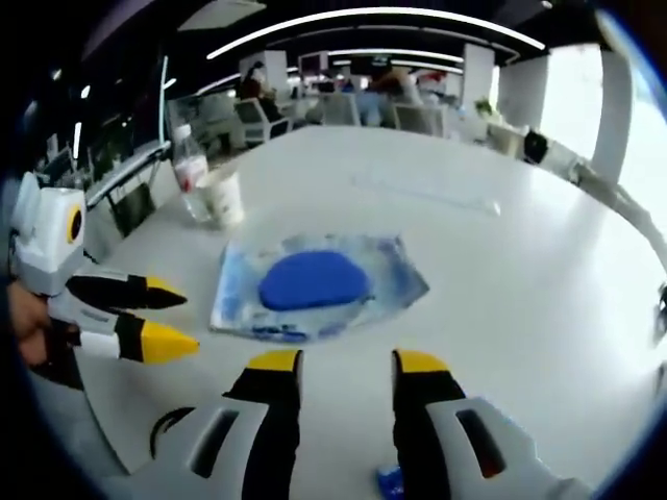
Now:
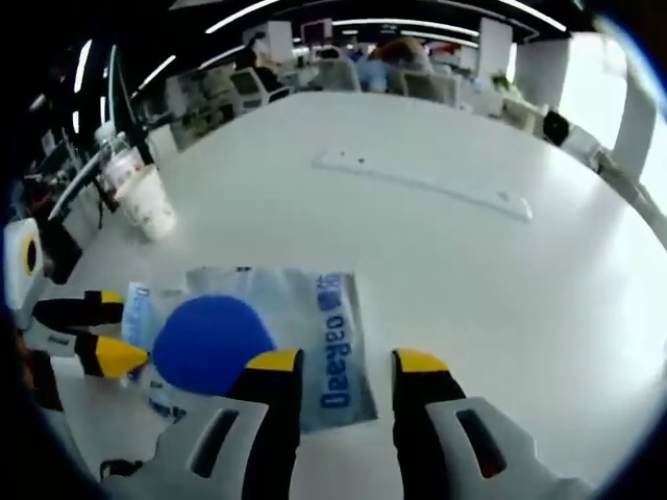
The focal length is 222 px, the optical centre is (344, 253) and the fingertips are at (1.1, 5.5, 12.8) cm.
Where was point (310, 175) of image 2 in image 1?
[340, 188]
